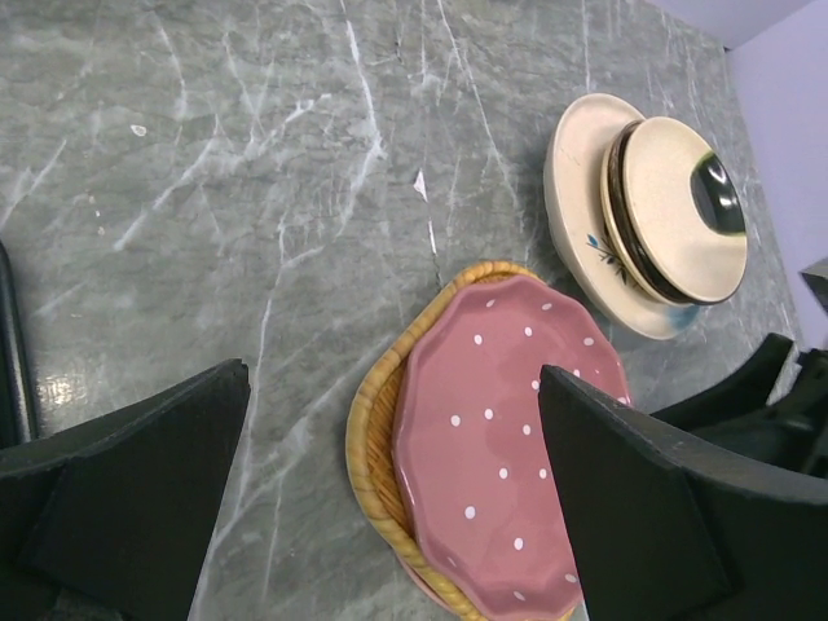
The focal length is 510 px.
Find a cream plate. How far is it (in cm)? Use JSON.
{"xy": [597, 117], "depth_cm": 40.9}
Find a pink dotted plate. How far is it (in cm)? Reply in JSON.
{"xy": [470, 452], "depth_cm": 28.5}
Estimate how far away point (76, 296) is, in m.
0.230
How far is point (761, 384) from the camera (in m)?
0.331
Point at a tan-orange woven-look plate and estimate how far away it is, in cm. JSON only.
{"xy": [371, 478], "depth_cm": 25.9}
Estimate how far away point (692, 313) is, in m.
0.428
